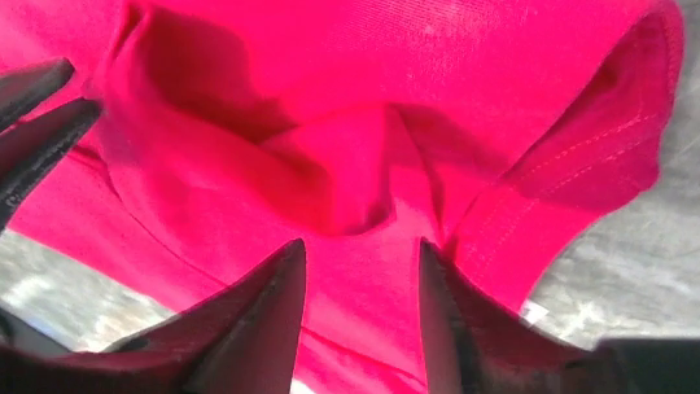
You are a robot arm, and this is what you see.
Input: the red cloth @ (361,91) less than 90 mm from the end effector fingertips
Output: Yes.
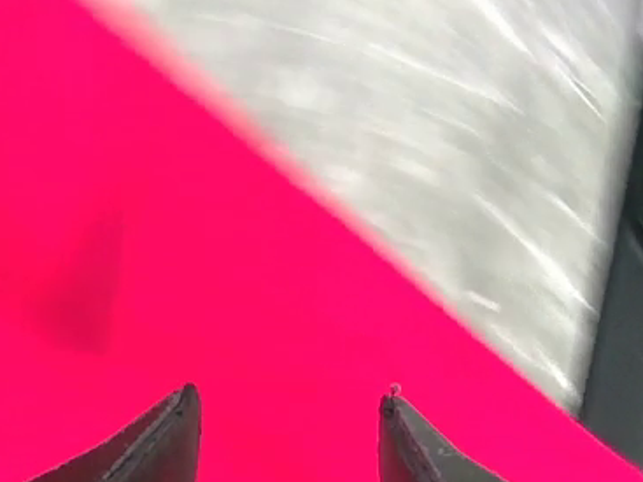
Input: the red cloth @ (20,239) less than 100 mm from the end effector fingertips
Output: No.
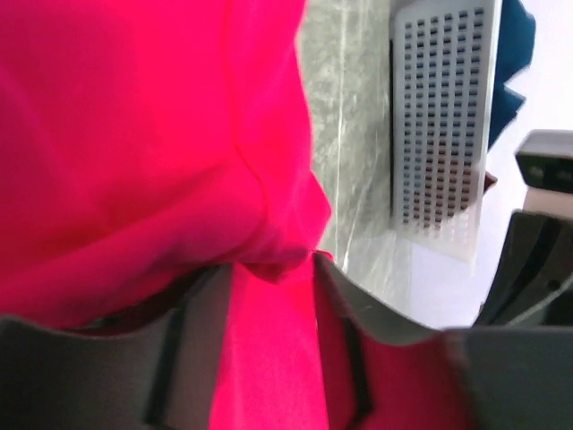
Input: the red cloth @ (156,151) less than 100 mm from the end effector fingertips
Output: Yes.
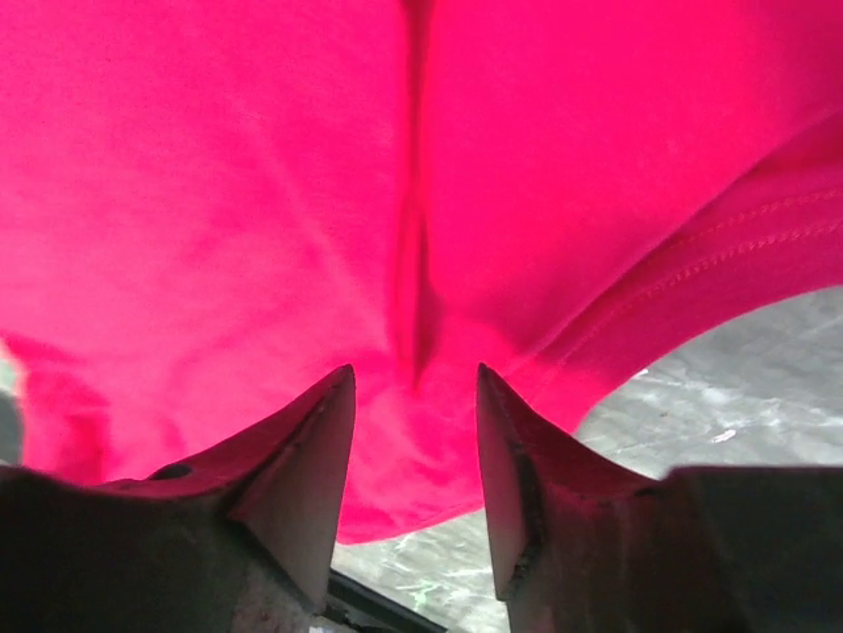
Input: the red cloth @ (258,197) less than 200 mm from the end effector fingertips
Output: Yes.
